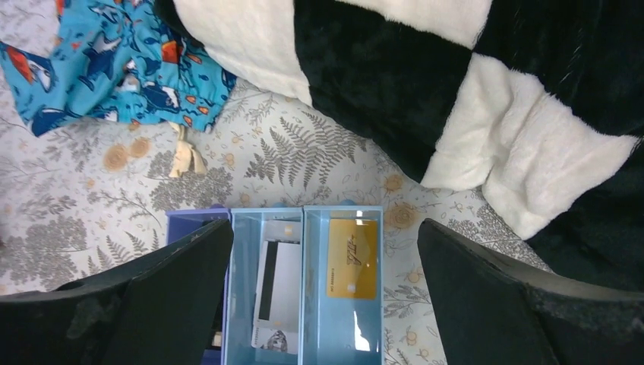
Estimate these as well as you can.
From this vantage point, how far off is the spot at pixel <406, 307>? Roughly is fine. around 35 centimetres
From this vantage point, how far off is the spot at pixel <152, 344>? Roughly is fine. around 8 centimetres
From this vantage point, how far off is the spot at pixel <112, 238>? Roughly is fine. around 44 centimetres
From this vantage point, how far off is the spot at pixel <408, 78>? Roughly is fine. around 26 centimetres
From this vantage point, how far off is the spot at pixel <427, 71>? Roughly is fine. around 24 centimetres
